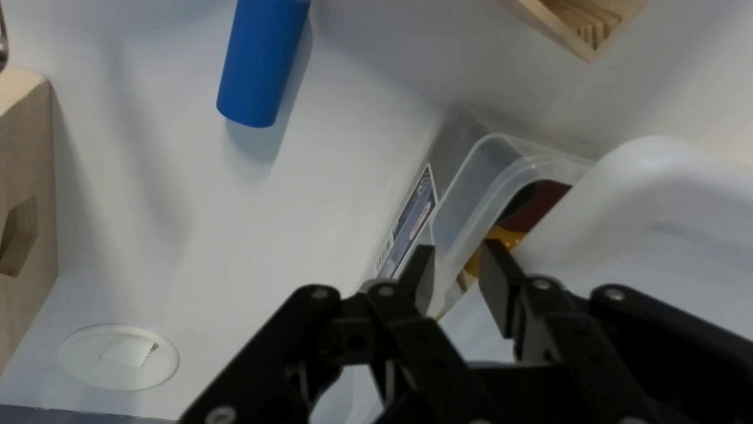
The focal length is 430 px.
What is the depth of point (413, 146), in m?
0.267
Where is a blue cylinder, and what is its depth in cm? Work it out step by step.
Location: (270, 19)
Edges: (228, 50), (291, 66)
Apparent size = sqrt((291 - 228)^2 + (66 - 50)^2) = 65 px
Actual size: about 2.9 cm
Distance = focal length * actual size / apparent size = 430 * 2.9 / 65 = 19.2 cm
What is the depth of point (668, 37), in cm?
24.8
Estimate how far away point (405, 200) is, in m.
0.285
